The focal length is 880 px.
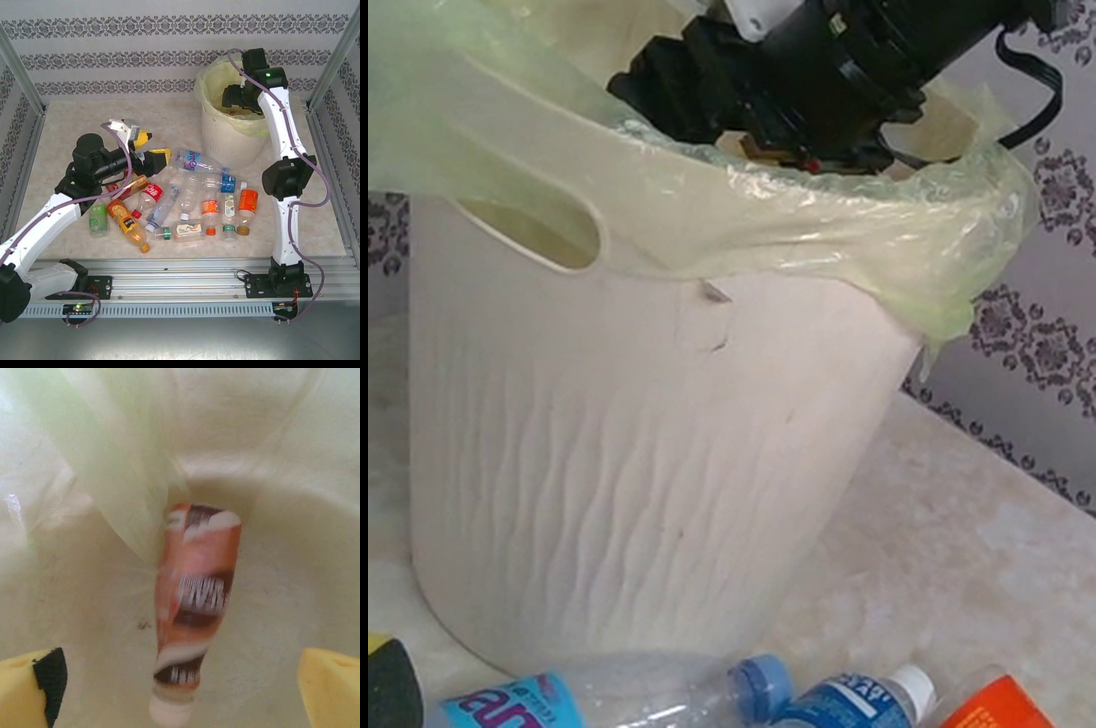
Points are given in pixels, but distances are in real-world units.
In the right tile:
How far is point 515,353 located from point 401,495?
0.24 meters

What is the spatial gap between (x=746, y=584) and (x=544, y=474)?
119 mm

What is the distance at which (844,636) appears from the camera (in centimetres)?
52.6

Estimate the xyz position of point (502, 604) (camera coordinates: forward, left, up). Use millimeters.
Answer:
(426, 107, -113)

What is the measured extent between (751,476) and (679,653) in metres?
0.12

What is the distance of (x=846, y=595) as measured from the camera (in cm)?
55.2

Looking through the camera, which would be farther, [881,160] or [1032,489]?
[1032,489]

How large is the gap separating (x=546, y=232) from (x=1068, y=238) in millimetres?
535

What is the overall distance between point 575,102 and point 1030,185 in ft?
0.60

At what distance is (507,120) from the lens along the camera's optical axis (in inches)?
11.38

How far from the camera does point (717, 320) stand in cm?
31.0

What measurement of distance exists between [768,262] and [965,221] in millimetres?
75

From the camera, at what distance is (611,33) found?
1.580 feet

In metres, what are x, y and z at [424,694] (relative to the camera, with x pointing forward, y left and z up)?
(0.436, 0.146, -0.158)

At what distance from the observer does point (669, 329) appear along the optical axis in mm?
313

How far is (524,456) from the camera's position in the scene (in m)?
0.37

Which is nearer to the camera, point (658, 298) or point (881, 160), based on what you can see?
point (658, 298)

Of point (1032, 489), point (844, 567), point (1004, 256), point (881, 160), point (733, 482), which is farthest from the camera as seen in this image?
point (1032, 489)

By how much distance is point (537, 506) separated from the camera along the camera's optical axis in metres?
0.38

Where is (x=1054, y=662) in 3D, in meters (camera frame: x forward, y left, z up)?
(0.544, -0.209, -0.194)

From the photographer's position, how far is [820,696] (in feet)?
1.36

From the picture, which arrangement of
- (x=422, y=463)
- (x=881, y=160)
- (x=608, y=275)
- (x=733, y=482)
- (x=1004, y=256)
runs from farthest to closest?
(x=422, y=463) > (x=881, y=160) > (x=733, y=482) > (x=1004, y=256) > (x=608, y=275)

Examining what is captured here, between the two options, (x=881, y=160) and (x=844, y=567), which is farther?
(x=844, y=567)
